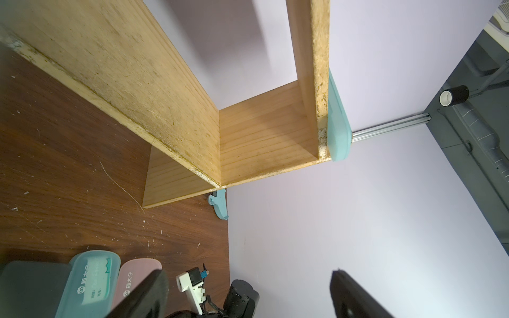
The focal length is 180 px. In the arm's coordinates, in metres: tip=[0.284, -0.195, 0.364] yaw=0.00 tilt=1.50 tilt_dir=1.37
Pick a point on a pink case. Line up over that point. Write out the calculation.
Pink case: pixel (136, 268)
Going straight down, the gripper lands: left of the image
Error right in the image ~ 0.178 m
Error up in the image ~ 0.130 m
Image right, in the arm's axes = (cos(yaw), sin(yaw)) = (cos(0.00), sin(0.00)) = (1.000, 0.000)
Image up, in the arm's axes = (-sin(yaw), cos(yaw)) = (0.000, 1.000)
Move = error right * image right + error up * image up = 0.178 * (1.000, 0.000) + 0.130 * (0.000, 1.000) = (0.178, 0.130) m
Goal = tip + move = (0.284, -0.195) + (0.178, 0.130) = (0.462, -0.065) m
Distance to move = sqrt(0.178**2 + 0.130**2) = 0.220 m
Lined up before moving (within 0.02 m)? 0.220 >= 0.02, so no
